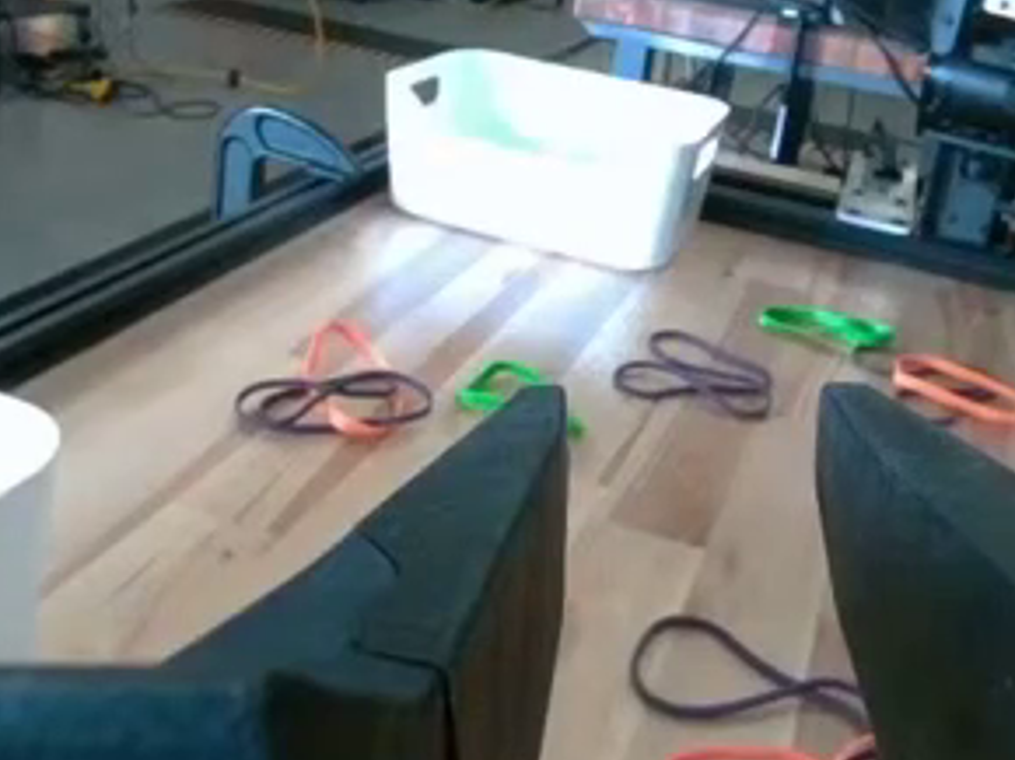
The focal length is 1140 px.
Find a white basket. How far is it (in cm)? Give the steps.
Location: (551, 159)
Edge pixels: (389, 124), (704, 192)
Size in pixels = sqrt((704 - 389)^2 + (192 - 124)^2) = 322 px
Actual size: about 19.1 cm
Depth = focal length * actual size / size in pixels = 1140 * 19.1 / 322 = 67.6 cm
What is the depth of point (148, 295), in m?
0.522
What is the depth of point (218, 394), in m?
0.466
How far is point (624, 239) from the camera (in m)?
0.655
